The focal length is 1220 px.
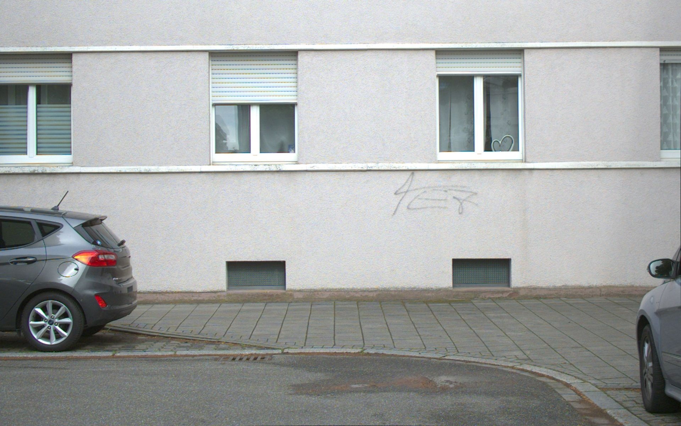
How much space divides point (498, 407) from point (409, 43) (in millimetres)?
8205

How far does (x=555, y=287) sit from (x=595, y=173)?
1.61 meters

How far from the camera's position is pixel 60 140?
16.6 metres

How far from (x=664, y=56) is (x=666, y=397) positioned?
9010 millimetres

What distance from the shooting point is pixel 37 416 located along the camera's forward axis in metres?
8.39

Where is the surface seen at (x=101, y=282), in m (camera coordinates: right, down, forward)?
(-2.39, 0.73, 12.27)

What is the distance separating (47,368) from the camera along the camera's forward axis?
1113 cm

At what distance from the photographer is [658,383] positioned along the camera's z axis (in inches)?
330

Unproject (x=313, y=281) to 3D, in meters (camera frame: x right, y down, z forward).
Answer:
(-0.33, 0.97, 16.26)

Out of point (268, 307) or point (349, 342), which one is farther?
point (268, 307)

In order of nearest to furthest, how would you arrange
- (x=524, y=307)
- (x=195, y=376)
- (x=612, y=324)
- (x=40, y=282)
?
(x=195, y=376), (x=40, y=282), (x=612, y=324), (x=524, y=307)

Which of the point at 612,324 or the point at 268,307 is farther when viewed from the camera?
the point at 268,307

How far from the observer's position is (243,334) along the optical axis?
13331mm

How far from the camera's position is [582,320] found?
13966 mm

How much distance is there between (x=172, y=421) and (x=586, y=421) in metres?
2.82

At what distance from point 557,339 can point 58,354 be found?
503cm

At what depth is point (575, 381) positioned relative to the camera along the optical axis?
33.1 feet

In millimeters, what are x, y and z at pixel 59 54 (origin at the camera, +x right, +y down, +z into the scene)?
(-3731, -2051, 16252)

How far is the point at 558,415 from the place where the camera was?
27.8 feet

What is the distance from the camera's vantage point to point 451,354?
1176cm

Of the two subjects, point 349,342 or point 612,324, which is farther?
point 612,324

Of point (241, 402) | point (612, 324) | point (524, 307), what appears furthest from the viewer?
point (524, 307)

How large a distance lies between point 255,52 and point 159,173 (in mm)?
2063
